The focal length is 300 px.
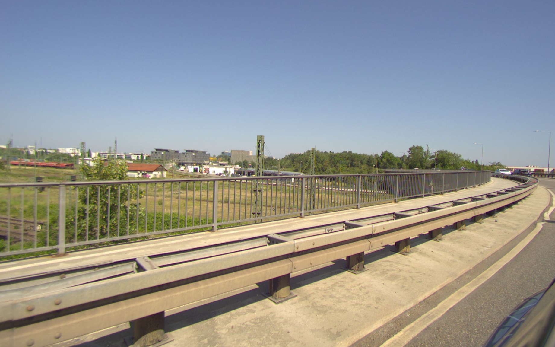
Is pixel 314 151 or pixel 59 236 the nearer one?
pixel 59 236

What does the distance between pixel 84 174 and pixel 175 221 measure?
23.2 metres

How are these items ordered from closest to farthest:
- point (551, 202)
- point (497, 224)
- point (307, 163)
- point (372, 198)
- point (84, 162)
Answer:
point (497, 224)
point (372, 198)
point (551, 202)
point (84, 162)
point (307, 163)

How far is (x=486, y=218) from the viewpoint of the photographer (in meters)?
7.79

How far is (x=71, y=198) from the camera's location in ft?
13.4

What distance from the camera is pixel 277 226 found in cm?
3946

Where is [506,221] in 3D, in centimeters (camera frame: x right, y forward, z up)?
(588, 772, -117)

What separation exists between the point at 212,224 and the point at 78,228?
2343 cm

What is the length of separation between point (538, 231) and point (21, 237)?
149 ft

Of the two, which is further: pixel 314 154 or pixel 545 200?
pixel 314 154

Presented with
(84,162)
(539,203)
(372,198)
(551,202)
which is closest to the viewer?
(372,198)

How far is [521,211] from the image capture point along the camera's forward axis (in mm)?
9386

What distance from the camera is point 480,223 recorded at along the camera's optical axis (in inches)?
282

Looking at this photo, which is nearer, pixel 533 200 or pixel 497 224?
pixel 497 224

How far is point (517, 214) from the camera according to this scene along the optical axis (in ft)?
28.4

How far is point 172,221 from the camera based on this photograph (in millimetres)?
39966

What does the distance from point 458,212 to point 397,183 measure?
4643mm

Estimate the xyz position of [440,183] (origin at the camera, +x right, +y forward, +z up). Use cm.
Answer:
(715, 1316, -42)

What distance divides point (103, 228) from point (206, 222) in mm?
22410

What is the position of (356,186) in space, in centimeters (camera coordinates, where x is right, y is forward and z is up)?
(229, 863, -34)

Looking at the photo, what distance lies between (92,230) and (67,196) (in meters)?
15.4

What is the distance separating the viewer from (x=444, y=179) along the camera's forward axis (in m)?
13.6

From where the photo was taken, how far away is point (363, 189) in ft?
29.0
